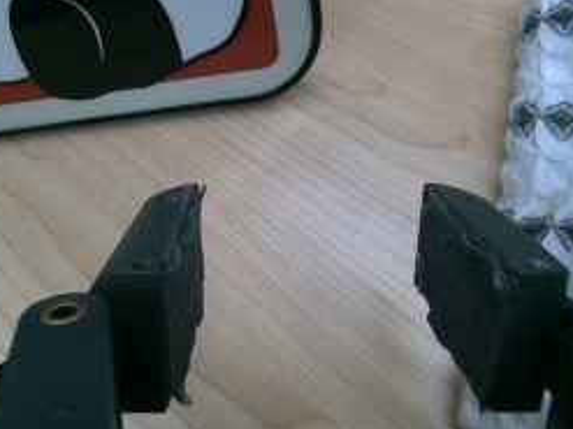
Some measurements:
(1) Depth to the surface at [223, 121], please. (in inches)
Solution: about 7.0 in
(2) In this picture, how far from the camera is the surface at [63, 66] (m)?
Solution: about 0.161 m
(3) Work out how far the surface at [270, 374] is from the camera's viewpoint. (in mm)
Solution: about 149 mm
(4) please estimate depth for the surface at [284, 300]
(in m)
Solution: about 0.156 m
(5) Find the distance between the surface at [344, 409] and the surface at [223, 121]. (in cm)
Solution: about 10.2 cm
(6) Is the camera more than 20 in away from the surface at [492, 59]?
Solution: no
